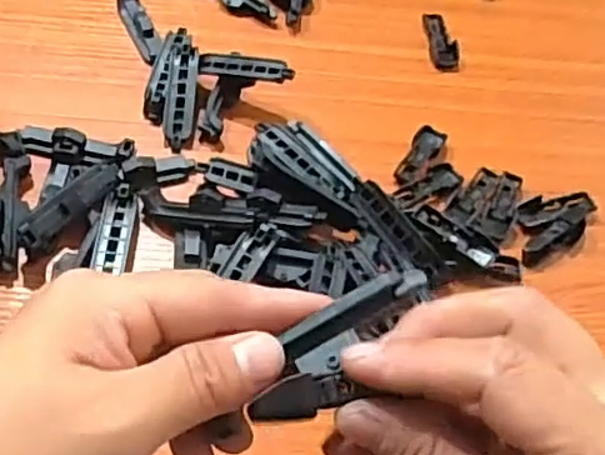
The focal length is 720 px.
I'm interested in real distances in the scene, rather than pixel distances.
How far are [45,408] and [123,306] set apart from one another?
1.27 inches

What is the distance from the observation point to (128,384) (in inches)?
6.92

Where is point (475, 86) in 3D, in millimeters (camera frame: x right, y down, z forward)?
(119, -98, 524)

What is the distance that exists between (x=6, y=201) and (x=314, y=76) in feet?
0.738

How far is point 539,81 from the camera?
54.1 centimetres

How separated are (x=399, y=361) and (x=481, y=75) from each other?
15.26 inches

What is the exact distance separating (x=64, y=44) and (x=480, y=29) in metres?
0.309

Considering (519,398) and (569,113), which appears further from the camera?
(569,113)

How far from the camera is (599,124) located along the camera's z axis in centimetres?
52.7

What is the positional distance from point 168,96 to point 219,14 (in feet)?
0.363

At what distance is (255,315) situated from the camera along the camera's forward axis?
20.5 cm

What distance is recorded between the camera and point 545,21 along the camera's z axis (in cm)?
58.3

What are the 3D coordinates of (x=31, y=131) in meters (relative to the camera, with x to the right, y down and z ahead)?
(-0.166, -0.059, 0.426)

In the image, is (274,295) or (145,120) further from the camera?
(145,120)

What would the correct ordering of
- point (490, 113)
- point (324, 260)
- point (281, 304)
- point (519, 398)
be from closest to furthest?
point (519, 398) → point (281, 304) → point (324, 260) → point (490, 113)

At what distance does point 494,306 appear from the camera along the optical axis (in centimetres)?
20.2

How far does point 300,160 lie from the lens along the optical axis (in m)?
0.442

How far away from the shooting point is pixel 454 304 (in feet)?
0.679

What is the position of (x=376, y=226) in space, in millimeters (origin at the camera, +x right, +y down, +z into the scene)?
(41, 0, 420)

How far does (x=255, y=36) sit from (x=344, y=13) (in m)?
0.075

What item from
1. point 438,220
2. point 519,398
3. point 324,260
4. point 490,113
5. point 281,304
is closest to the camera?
point 519,398

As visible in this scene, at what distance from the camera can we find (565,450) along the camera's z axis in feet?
0.570

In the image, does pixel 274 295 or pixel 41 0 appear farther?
pixel 41 0
